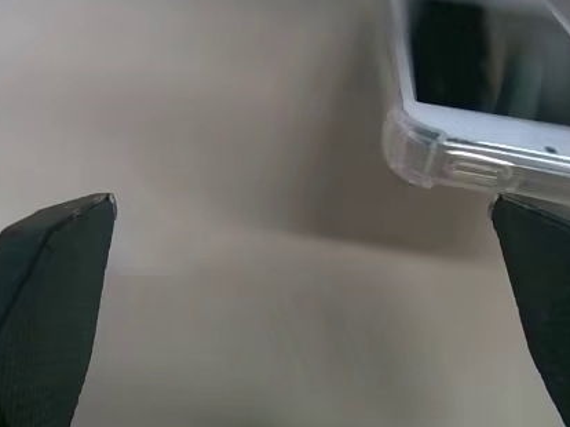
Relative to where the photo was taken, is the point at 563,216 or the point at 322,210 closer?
the point at 563,216

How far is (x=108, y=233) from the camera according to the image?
97 millimetres

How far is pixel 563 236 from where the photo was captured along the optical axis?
8.0cm

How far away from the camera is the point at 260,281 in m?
0.133

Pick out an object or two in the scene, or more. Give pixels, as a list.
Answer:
- clear plastic phone case [420, 154]

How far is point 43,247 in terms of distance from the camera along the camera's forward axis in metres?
0.069

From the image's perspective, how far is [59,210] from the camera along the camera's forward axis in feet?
0.281

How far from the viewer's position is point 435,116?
12.5 cm

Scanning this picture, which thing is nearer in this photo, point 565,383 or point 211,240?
point 565,383

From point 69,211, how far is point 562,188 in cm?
10.1

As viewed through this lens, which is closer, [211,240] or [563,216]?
[563,216]

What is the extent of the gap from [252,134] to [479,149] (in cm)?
6.6

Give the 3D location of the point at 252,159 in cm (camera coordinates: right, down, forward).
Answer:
(-0.9, -1.6, 15.3)

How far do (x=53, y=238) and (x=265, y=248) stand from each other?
71mm

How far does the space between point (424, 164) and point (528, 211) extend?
31 millimetres

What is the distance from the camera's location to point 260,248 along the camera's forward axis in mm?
138

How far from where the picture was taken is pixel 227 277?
132 mm

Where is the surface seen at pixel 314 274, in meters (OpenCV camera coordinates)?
(0.007, 0.015, 0.135)
